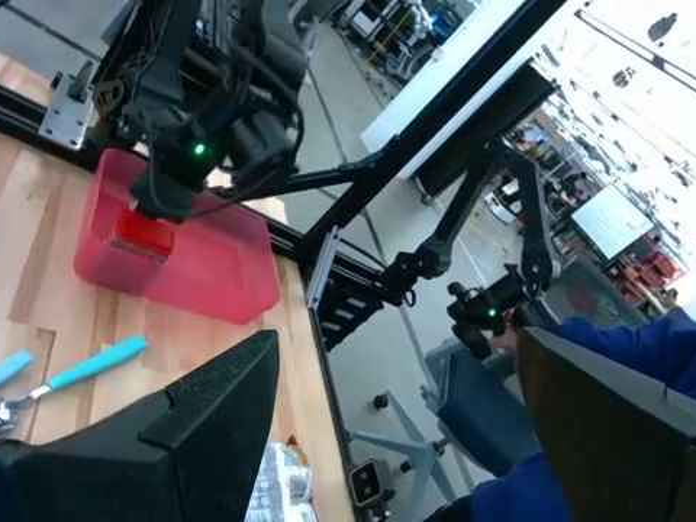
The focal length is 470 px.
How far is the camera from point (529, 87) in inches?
180.64

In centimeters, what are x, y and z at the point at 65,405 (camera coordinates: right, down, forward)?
(-26.0, 13.3, 43.5)

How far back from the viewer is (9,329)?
446mm

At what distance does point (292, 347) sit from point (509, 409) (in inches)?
56.64

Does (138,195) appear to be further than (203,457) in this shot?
Yes

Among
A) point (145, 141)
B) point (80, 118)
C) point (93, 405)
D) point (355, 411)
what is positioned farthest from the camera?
point (355, 411)

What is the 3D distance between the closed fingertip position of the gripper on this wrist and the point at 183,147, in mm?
461

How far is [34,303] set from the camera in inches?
18.91

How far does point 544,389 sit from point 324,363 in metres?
0.665

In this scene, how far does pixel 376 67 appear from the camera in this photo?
5.889 metres

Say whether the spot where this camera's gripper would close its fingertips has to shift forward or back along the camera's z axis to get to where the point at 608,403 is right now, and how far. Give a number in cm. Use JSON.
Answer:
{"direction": "back", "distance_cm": 3.6}

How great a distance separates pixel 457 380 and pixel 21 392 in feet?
4.929

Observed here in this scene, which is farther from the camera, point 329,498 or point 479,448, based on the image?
point 479,448

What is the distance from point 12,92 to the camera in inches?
25.02

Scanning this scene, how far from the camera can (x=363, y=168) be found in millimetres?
776

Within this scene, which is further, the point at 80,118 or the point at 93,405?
the point at 80,118

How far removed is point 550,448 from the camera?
92 millimetres

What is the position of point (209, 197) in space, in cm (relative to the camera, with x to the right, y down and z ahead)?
(-21.0, -9.5, 71.7)

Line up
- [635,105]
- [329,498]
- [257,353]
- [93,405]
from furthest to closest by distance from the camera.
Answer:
[635,105]
[329,498]
[93,405]
[257,353]

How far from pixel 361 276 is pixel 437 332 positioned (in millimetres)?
2360

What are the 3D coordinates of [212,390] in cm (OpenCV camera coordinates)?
(-2.1, 2.1, 7.5)

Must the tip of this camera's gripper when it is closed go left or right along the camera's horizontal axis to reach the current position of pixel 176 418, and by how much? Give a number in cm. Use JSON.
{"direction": "left", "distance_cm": 3.6}

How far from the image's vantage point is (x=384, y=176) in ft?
2.582

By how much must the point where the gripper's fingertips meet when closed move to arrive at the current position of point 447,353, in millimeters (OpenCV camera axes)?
(377, 341, 1721)

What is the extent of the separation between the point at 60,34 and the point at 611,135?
4482 millimetres

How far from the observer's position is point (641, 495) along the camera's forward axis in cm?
6.6

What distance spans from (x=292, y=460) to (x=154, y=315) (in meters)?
0.239
